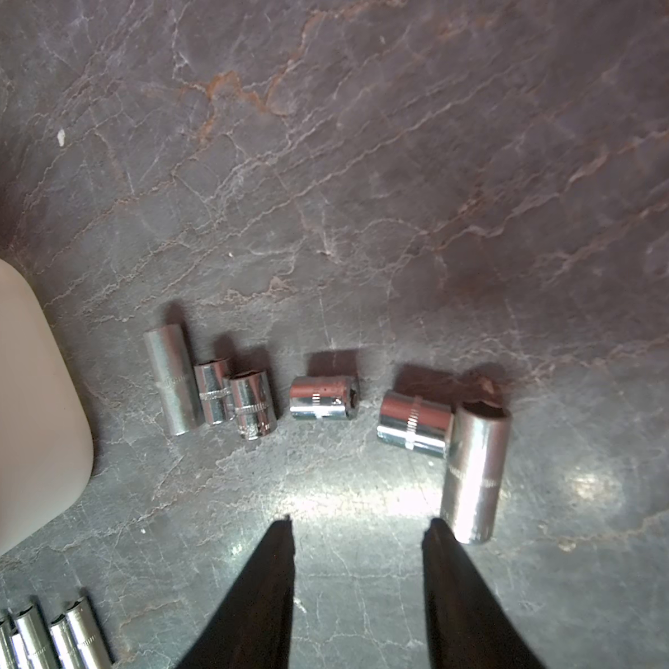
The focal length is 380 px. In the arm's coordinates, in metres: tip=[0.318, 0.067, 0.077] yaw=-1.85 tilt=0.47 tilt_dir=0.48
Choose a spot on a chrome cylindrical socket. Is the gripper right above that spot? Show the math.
Chrome cylindrical socket: at (469, 490)
Where the gripper would land: (408, 439)
Offset right in the picture ≈ 0.025 m
Offset up in the picture ≈ -0.008 m
Picture right, in the arm's axes = (cos(yaw), sin(yaw)) = (cos(-1.85), sin(-1.85)) = (-0.276, -0.961)
Picture up, in the arm's axes = (-sin(yaw), cos(yaw)) = (0.961, -0.276)
Move = offset right × picture right + offset up × picture up = 0.025 × (-0.276, -0.961) + (-0.008) × (0.961, -0.276) = (-0.015, -0.022) m
Goal = tip + move = (0.318, 0.067) + (-0.015, -0.022) = (0.303, 0.045) m
Length of the move = √((-0.015)² + (-0.022)²) = 0.027 m
Lined up (within 0.02 m)? 0.027 ≥ 0.02, so no
